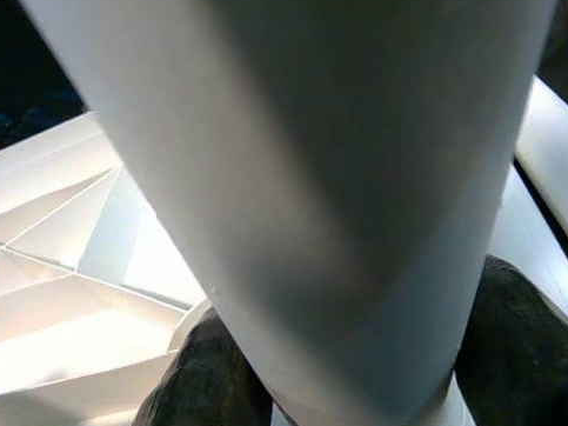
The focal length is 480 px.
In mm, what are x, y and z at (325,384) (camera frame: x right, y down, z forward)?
(5, 23, 63)

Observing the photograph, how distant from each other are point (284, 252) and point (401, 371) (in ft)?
0.083

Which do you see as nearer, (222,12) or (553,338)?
(222,12)

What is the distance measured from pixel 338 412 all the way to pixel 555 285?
149 mm

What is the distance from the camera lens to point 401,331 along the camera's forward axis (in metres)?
0.057

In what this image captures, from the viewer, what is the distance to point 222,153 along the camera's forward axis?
0.153 ft

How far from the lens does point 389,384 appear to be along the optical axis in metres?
0.064

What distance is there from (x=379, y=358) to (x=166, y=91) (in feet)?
0.132

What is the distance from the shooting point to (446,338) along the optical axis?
6.4cm

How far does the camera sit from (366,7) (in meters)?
0.038

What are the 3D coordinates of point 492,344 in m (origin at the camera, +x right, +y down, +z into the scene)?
(0.029, 0.018, 0.065)

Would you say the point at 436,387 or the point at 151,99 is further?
the point at 436,387

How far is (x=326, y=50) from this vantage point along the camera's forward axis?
0.040 metres

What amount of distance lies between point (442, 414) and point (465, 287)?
0.028 meters

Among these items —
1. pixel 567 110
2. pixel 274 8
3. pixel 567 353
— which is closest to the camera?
pixel 274 8

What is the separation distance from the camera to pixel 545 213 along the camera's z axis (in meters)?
0.211

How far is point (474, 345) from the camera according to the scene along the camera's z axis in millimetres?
68

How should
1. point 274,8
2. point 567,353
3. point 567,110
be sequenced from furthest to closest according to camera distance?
point 567,110 > point 567,353 > point 274,8

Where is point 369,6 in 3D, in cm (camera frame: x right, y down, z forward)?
(0.7, -1.7, 3.8)

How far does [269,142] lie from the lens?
4.5 centimetres

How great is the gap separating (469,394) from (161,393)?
0.044m

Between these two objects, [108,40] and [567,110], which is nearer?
[108,40]
